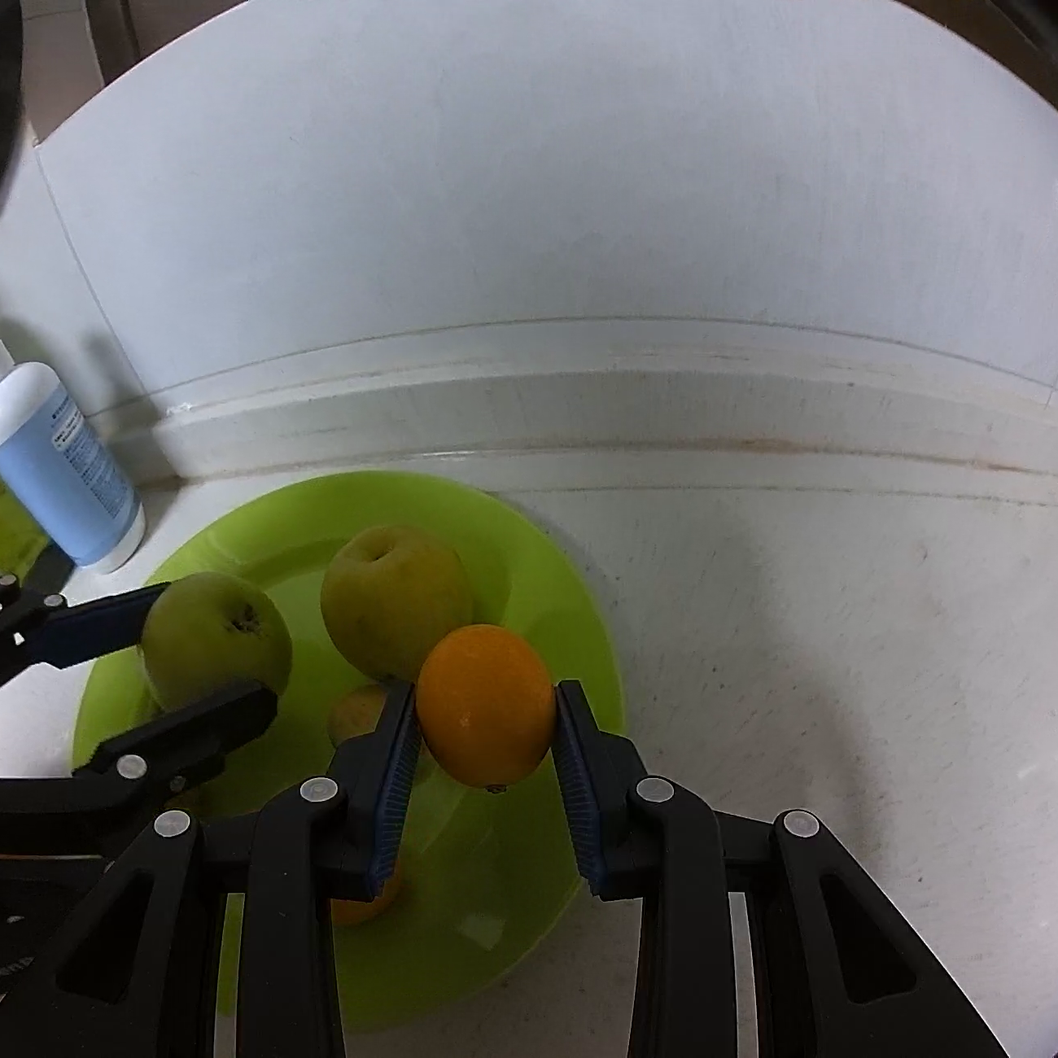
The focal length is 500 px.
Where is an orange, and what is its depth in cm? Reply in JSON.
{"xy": [484, 696], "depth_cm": 10.1}
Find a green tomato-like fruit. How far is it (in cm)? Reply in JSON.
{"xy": [213, 630], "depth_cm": 13.1}
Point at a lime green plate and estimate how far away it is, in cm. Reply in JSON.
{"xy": [488, 872], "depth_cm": 11.9}
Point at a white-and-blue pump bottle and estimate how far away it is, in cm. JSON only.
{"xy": [63, 446], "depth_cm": 18.7}
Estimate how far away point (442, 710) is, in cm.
10.3
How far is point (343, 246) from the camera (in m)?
0.182
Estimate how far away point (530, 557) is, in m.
0.178
